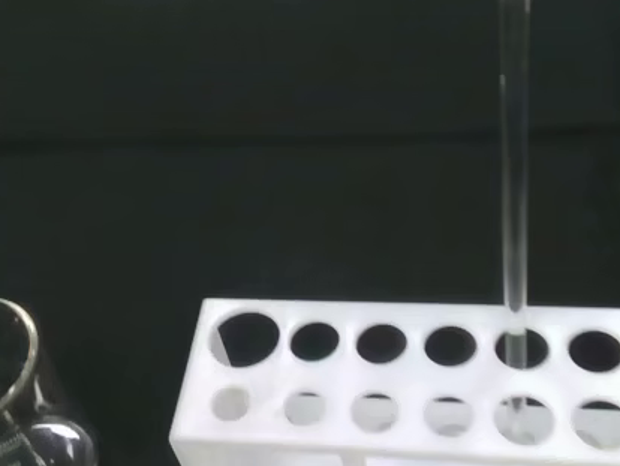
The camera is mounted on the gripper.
Prompt: Depth to the rack seen at 475,439, please. Report lengths in centimetres. Number only.
Response: 34.6

Prompt: What distance is there between the point at 592,300 and the rod seen at 512,156 in centimetres? Number only.
Response: 20.6

Prompt: Tell me the distance from the camera to the point at 93,340. Report lengths in centimetres. Number only.
Response: 51.5

Prompt: At what distance from the camera does the point at 607,358 appear in centimetres? Number only.
Response: 45.9

Prompt: Say the depth of the rod seen at 512,156. Report lengths in centimetres. Number only.
Response: 31.2

Prompt: Distance of the point at 110,230 from camera < 20 centimetres? Write 1 for yes and 0 for no.
Response: 0

